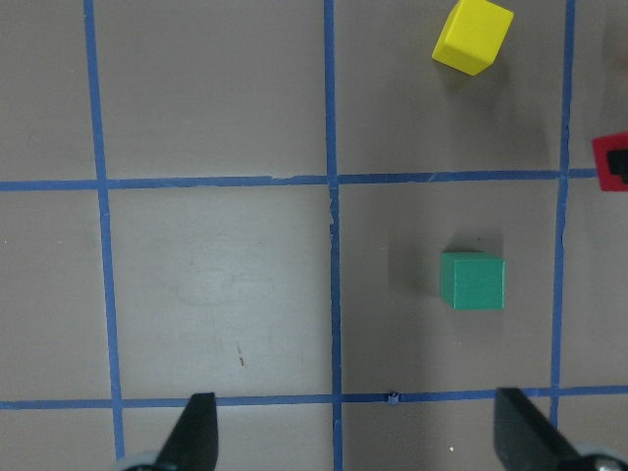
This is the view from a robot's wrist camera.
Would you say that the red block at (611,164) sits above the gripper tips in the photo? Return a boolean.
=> true
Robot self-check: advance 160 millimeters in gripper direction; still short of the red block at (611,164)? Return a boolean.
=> true
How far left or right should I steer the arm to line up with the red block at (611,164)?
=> right: 24.0 centimeters
